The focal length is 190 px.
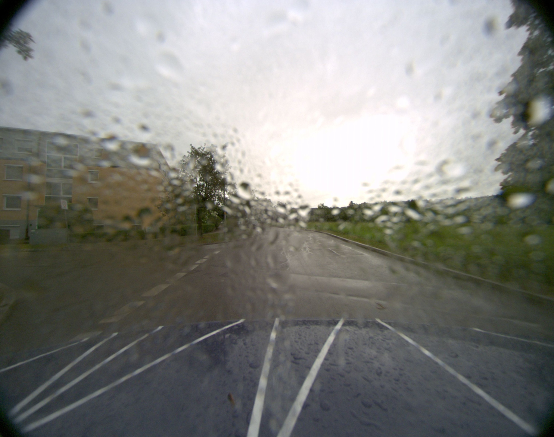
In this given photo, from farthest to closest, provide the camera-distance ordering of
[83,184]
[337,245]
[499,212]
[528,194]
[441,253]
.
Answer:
[499,212] → [83,184] → [337,245] → [441,253] → [528,194]

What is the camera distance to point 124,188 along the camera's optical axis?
20.3 metres

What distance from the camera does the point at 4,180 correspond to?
1731 cm

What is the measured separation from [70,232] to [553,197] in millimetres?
24205

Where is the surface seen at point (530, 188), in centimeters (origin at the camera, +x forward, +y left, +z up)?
(351, -456, 57)

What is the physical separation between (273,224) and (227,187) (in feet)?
114

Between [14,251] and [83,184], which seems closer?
[14,251]

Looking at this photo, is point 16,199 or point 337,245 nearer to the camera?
point 337,245

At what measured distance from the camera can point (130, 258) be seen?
9.18 metres

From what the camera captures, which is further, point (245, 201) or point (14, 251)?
point (245, 201)

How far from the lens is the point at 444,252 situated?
6606mm

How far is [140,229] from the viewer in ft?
68.4

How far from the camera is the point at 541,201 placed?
349 centimetres

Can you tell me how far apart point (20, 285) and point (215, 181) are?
9.94 meters

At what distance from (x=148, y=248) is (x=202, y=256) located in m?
6.20

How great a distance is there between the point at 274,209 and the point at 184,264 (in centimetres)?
5472

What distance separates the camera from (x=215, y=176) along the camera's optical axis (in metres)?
14.2

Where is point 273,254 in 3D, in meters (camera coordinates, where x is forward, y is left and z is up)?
(8.92, 0.20, -1.55)

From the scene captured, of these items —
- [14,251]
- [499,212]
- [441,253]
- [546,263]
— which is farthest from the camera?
[499,212]

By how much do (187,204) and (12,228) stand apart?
16766 millimetres

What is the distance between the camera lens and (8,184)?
17.4 metres

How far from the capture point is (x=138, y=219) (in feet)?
67.5

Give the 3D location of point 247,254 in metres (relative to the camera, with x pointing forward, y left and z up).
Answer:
(9.29, 1.47, -1.61)
